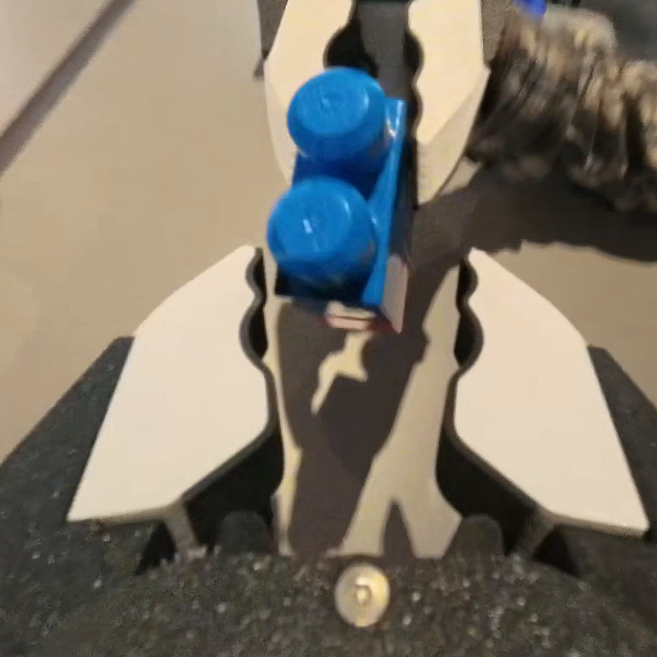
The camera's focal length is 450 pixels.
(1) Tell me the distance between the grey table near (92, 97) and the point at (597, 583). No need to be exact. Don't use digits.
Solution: Five hundred twelve millimetres.
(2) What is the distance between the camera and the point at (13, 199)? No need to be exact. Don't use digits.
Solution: Three hundred seventy-two millimetres.
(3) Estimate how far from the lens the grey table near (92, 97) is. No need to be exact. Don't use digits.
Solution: Four hundred twenty-five millimetres.
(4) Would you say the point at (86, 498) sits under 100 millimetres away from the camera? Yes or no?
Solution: Yes.
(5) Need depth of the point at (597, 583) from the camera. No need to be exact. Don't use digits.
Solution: Fifty-five millimetres.
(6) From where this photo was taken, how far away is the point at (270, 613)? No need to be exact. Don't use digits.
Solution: Fifty-two millimetres.
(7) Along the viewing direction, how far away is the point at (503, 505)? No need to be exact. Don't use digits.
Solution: Sixty-seven millimetres.
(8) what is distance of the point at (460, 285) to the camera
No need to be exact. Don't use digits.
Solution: One hundred twenty millimetres.
